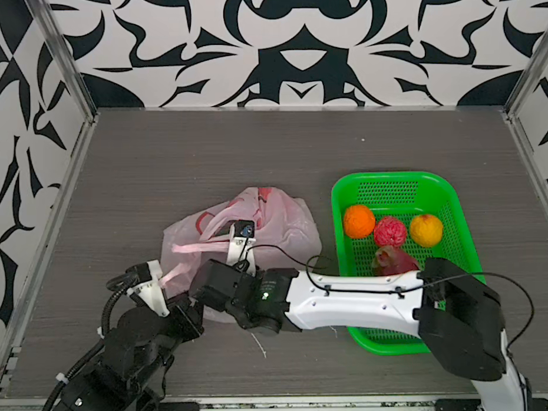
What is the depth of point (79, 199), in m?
1.096
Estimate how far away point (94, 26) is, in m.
1.089
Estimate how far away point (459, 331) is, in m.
0.473
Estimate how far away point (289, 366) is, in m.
0.830
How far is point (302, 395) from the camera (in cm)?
78.7
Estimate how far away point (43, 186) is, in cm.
106.8
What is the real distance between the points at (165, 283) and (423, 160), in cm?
73.9
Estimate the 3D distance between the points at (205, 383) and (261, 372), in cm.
10.3
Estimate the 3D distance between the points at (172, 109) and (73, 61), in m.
0.279
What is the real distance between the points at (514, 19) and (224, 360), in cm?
101.4
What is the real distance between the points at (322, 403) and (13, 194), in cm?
74.9
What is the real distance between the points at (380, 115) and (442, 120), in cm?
17.1
